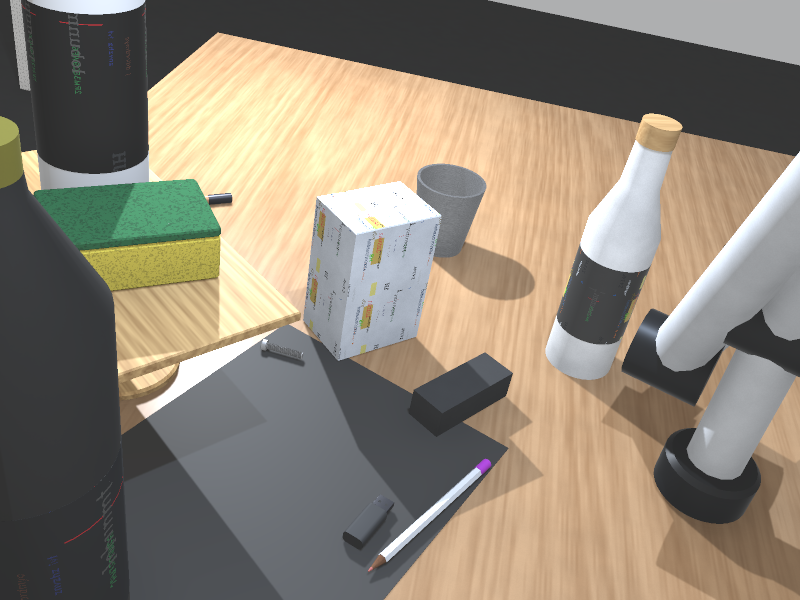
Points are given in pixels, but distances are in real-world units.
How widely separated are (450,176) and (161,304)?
41.3 cm

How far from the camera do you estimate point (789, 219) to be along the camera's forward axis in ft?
1.46

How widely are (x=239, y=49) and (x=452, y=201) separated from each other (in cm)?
58.9

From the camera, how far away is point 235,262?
0.59 m

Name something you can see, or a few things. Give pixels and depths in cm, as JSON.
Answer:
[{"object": "box", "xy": [369, 267], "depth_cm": 66.2}, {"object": "bolt", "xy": [280, 349], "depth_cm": 69.7}]

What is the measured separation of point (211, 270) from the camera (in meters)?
0.56

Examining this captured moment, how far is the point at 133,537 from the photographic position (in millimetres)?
536

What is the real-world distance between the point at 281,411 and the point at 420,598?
0.612ft

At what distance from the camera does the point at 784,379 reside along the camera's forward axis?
55.7cm

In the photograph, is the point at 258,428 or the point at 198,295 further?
the point at 258,428

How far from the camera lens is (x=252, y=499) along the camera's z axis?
0.57 metres

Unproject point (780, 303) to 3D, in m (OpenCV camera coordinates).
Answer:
(0.231, 0.002, 0.511)

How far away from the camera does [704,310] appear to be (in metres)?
0.55

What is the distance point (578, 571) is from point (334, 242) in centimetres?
30.2

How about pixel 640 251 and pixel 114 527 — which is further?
pixel 640 251

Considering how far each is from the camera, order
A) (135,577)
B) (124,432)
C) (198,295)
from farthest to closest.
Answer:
(124,432) → (198,295) → (135,577)

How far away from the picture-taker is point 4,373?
30.8 cm

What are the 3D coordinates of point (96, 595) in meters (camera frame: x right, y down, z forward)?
(-0.149, 0.145, 0.411)
